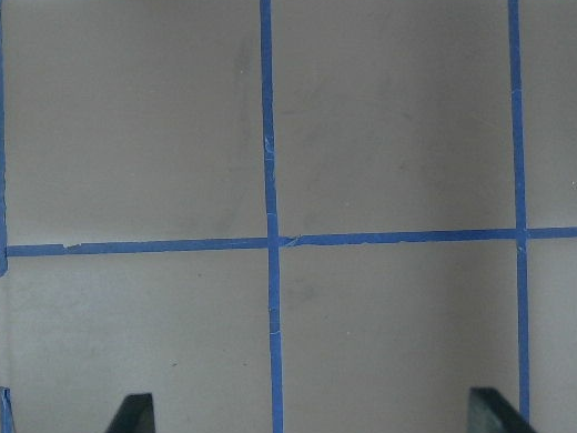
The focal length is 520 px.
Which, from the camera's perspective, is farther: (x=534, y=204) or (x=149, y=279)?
(x=534, y=204)

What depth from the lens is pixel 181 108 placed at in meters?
0.471

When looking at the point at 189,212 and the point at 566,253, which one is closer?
the point at 189,212

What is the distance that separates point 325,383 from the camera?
19.11 inches

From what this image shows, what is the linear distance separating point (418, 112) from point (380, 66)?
57mm

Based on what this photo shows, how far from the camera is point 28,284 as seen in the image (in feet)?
1.506

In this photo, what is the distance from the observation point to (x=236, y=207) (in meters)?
0.477

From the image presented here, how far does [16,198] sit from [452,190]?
1.322 feet

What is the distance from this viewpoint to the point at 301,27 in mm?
481

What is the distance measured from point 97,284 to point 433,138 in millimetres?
341

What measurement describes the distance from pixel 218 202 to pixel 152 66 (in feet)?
0.454

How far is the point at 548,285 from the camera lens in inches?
19.91

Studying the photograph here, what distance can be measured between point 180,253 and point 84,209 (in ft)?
0.312

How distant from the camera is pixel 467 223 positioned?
49.8 cm

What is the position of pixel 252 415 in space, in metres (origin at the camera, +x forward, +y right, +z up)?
(0.479, -0.034, -0.185)

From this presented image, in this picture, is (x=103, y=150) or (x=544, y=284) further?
(x=544, y=284)

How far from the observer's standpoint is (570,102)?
0.506 meters

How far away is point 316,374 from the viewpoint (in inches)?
19.08

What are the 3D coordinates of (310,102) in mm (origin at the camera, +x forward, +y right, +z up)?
(483, 20, 106)

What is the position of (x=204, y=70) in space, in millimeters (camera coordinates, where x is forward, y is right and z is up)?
(473, -77, 135)

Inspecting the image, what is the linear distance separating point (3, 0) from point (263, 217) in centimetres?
30.6
